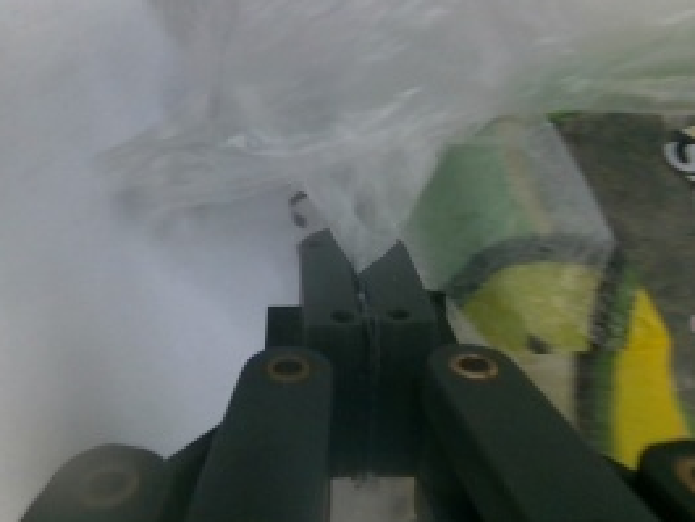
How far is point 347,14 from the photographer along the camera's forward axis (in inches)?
5.22

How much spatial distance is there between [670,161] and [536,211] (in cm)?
4.9

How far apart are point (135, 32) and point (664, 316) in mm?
183

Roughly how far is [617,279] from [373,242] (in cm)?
5.0

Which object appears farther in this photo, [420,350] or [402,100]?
[402,100]

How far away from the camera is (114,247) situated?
0.159m

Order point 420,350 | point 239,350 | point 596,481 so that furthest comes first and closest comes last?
point 239,350 > point 420,350 > point 596,481

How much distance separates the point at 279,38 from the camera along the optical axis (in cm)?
13.5

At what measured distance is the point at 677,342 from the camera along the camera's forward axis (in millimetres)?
111

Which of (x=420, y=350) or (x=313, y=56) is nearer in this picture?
(x=420, y=350)

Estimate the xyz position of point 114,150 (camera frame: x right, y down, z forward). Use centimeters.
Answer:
(-7.4, -3.5, 17.4)

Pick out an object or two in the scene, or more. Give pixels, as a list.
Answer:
- film (321, 124)

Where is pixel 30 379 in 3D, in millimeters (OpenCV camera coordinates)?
(-84, 31, 145)

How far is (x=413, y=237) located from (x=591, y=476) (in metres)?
0.063

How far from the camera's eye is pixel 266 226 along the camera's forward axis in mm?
155

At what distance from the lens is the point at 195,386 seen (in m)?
0.140

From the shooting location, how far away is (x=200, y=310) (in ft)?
0.485

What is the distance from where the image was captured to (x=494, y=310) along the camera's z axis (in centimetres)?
9.4
